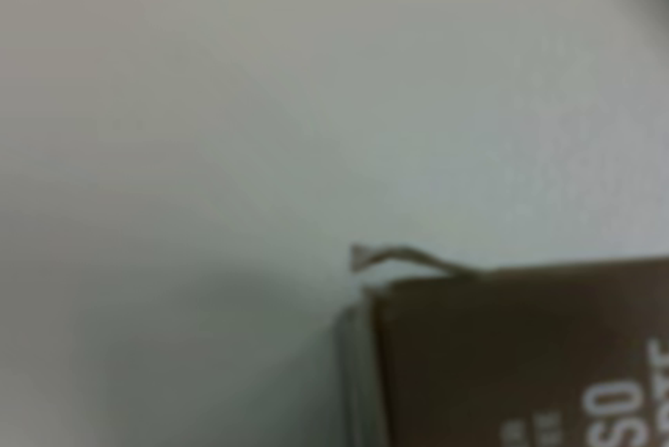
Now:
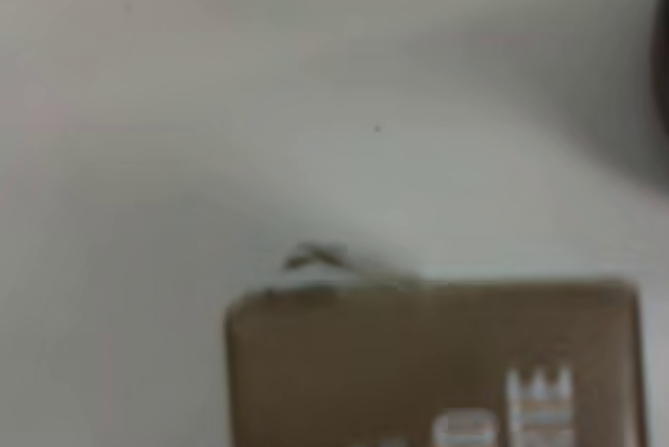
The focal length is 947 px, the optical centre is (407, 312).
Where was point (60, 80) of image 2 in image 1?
out of view
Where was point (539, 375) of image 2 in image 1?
moved
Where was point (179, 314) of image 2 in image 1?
out of view
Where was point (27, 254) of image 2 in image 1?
out of view
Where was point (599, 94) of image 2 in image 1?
out of view
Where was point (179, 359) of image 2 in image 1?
out of view
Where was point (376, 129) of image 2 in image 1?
out of view
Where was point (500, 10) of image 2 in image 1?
out of view
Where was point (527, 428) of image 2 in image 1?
moved
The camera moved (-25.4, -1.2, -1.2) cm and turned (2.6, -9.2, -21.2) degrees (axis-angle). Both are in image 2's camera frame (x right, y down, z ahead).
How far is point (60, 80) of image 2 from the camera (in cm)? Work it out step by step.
Match in image 1: out of view, so can't triangulate
Estimated depth ~ 16.4 cm
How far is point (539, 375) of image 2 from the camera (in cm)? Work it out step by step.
Match in image 1: it moved, so can't triangulate
Estimated depth ~ 8.1 cm
